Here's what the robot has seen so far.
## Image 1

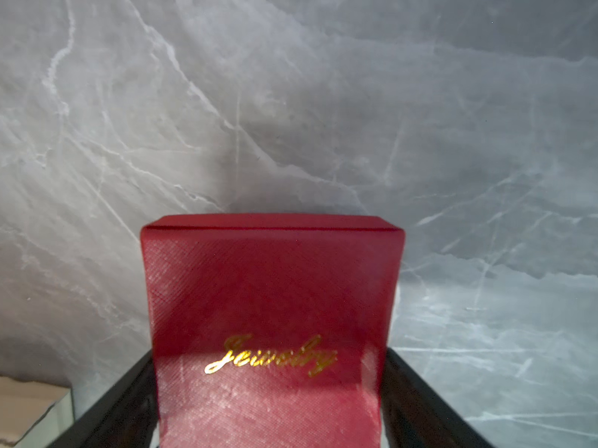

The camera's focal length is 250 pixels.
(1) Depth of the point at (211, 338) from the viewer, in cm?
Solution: Around 7.9 cm.
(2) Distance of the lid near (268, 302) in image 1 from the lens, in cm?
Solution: Around 7.9 cm.
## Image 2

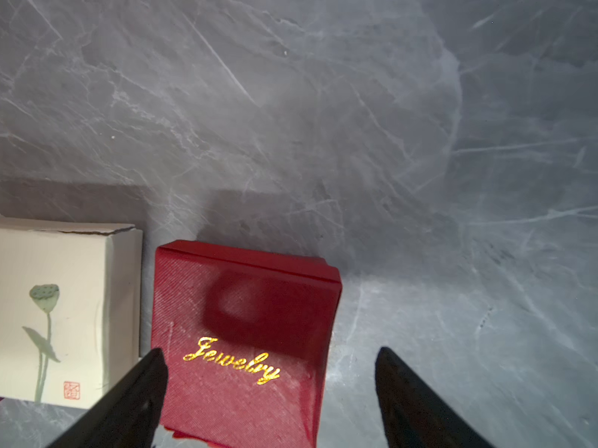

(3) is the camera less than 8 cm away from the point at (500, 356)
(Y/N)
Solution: N.
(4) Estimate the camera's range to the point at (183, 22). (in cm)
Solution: Around 13.9 cm.
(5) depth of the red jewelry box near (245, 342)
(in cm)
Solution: Around 11.2 cm.
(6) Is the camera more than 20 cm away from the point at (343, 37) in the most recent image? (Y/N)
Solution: N.
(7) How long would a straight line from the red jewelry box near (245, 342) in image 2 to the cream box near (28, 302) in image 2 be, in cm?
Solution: Around 11.5 cm.
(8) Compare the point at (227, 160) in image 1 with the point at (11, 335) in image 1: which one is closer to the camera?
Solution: The point at (227, 160) in image 1.
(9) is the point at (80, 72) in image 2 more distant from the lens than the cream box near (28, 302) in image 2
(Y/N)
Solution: Y.
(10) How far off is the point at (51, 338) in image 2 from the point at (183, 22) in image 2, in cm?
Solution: Around 17.8 cm.
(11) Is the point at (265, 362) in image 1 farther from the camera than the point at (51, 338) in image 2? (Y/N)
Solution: N.
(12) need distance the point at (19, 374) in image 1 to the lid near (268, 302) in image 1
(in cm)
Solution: Around 19.1 cm.
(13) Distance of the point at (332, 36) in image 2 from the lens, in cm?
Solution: Around 14.3 cm.
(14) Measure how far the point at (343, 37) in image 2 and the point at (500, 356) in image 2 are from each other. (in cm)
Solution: Around 19.4 cm.
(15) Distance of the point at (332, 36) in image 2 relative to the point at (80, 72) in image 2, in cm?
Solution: Around 15.3 cm.
